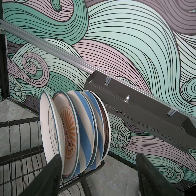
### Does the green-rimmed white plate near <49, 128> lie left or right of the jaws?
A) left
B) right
A) left

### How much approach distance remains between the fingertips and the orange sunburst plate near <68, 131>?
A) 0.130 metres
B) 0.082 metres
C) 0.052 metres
A) 0.130 metres

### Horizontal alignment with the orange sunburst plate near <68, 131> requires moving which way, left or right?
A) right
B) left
B) left

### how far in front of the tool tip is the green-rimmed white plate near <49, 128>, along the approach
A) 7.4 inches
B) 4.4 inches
A) 7.4 inches

